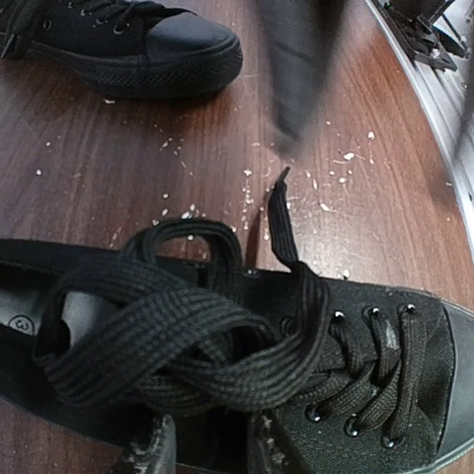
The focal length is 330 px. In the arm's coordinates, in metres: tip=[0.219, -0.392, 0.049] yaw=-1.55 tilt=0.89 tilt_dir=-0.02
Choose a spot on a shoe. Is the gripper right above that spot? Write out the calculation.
Shoe: pixel (209, 394)
Spot straight below the gripper: (211, 419)
Error right in the picture ≈ -0.002 m
Error up in the picture ≈ 0.007 m
Picture right, in the arm's axes = (cos(yaw), sin(yaw)) = (cos(-1.55), sin(-1.55)) = (0.021, -1.000)
Picture up, in the arm's axes = (-sin(yaw), cos(yaw)) = (1.000, 0.021)
Move = error right · picture right + error up · picture up = -0.002 · (0.021, -1.000) + 0.007 · (1.000, 0.021) = (0.007, 0.002) m
Target = tip + move = (0.219, -0.392) + (0.007, 0.002) = (0.226, -0.390) m
Length of the move = √(0.007² + 0.002²) = 0.007 m
Lined up (within 0.02 m)? 0.007 < 0.02, so yes
